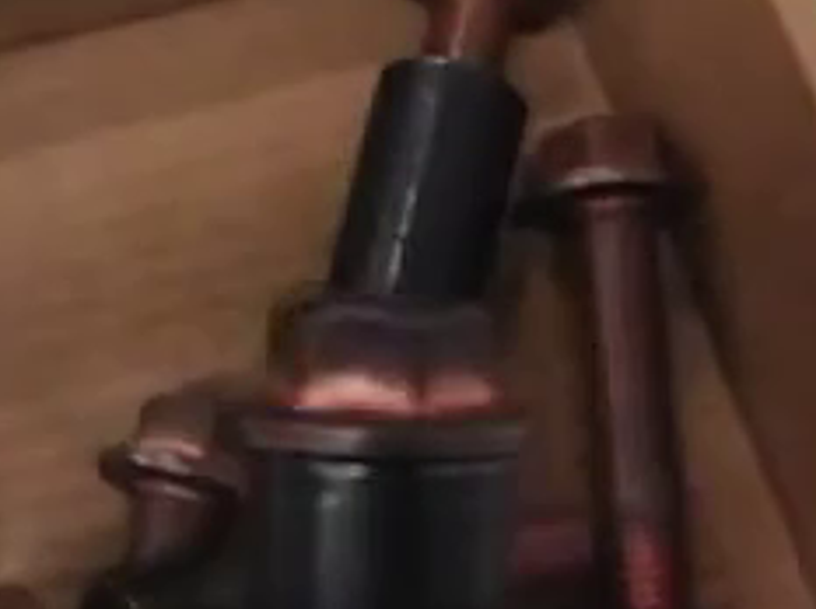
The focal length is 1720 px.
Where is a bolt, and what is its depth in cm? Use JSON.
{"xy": [604, 190], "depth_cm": 19.7}
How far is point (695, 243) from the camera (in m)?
0.205
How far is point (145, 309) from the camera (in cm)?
20.1
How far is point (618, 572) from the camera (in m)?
0.186
